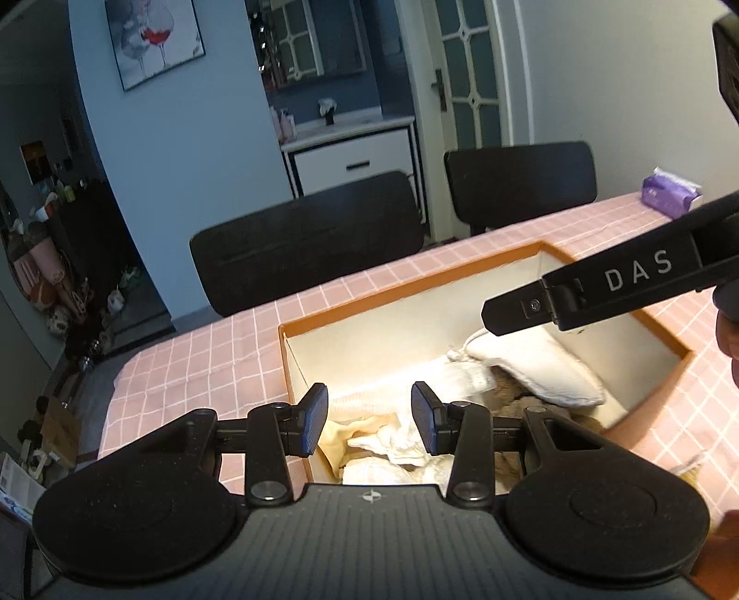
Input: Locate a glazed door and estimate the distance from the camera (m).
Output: [467, 73], 1.29 m
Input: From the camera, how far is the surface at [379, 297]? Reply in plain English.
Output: Around 0.31 m.
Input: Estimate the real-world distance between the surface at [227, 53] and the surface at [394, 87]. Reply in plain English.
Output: About 1.01 m, straight-line.
